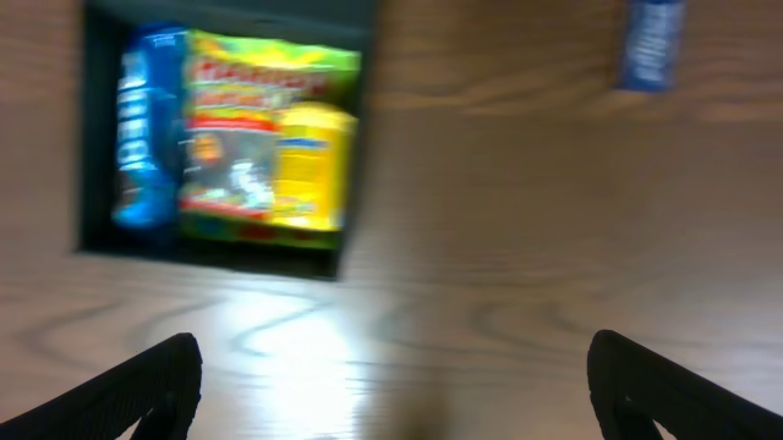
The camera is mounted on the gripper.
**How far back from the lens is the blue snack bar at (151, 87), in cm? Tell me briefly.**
The range from the camera to the blue snack bar at (151, 87) is 31 centimetres.

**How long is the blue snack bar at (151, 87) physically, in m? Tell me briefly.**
The estimate for the length of the blue snack bar at (151, 87) is 0.16 metres.

